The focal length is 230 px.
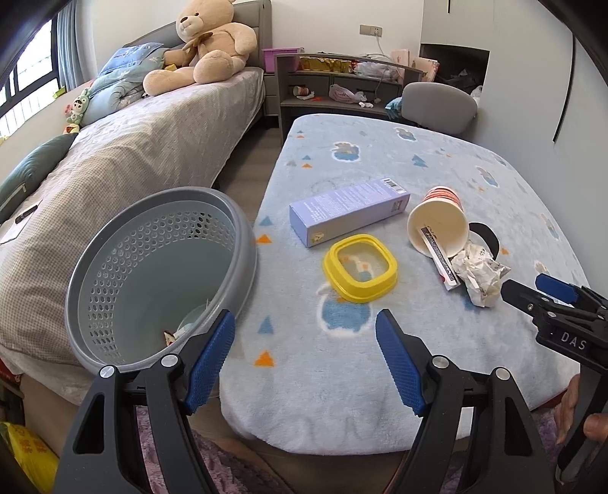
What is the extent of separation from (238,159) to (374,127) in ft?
3.172

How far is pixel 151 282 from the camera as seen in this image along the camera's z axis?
13.47 inches

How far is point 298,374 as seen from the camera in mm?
171

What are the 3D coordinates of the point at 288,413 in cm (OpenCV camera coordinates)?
(-1.3, 11.7, 15.1)

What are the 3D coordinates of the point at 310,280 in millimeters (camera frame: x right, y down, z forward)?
(5, 20, 227)

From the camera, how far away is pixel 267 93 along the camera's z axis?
4.227 feet

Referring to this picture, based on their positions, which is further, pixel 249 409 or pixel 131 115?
pixel 131 115

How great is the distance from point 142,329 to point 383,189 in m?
0.434

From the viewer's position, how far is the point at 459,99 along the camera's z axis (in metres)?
0.628

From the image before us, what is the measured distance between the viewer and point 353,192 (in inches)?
10.45

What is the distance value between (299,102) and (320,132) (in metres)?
0.898

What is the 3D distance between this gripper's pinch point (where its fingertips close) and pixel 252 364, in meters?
0.080

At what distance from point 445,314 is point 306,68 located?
1.812 meters

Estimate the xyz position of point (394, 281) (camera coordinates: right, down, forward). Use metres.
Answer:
(0.088, 0.021, 0.218)

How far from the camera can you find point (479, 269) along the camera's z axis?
0.614ft

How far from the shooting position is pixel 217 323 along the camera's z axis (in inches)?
3.91

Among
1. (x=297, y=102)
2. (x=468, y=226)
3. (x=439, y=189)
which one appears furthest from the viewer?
(x=297, y=102)

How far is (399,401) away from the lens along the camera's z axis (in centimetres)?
15.3

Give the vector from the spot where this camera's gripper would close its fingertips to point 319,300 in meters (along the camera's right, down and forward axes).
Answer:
(0.014, 0.003, 0.084)

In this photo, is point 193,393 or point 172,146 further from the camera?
point 172,146

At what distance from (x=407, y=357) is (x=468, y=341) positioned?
0.553 ft

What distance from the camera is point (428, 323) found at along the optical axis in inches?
7.72

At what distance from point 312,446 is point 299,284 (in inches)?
5.81

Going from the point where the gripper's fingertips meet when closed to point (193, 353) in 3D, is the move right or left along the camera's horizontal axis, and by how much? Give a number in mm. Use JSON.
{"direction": "left", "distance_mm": 43}

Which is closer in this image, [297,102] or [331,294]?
[331,294]

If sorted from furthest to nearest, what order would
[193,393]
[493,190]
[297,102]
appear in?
1. [297,102]
2. [493,190]
3. [193,393]

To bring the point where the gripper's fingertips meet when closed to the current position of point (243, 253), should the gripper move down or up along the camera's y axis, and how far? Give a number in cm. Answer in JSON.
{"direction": "up", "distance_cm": 4.0}
